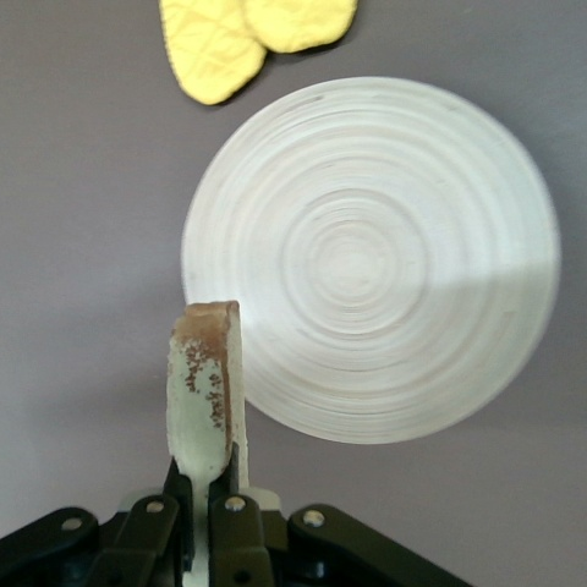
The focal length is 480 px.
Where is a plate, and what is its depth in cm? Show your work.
Location: (374, 220)
Edge pixels: (279, 99), (472, 412)
Apparent size = √((472 - 279)² + (412 - 99)²) = 368 px
Physical size ≈ 29.7 cm
Depth = focal length · physical size / apparent size = 480 · 29.7 / 368 = 38.7 cm
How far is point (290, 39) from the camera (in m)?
0.407
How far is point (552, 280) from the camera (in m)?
0.336
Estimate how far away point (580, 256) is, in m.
0.361
